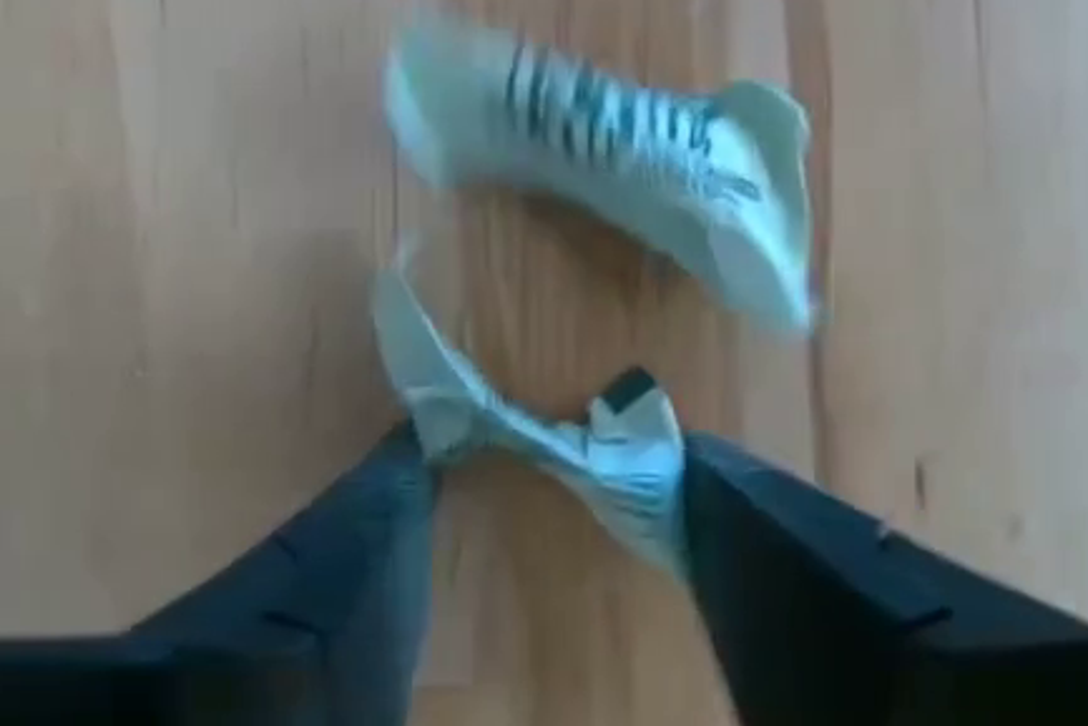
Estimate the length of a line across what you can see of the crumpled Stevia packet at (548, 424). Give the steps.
Real span ≈ 4.0 cm
Opposite edges: (379, 343), (683, 489)
Span in pixels = √((683 − 379)² + (489 − 343)²) = 337 px
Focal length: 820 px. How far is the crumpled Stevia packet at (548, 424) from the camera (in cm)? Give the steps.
Distance = focal length × real span ÷ span in pixels = 820 × 4.0 ÷ 337 = 9.7 cm
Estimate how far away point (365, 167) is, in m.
0.10
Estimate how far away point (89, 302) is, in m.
0.10
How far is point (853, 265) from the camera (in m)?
0.10
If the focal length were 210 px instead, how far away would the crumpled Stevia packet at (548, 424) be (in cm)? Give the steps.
Distance = focal length × real span ÷ span in pixels = 210 × 4.0 ÷ 337 = 2.5 cm
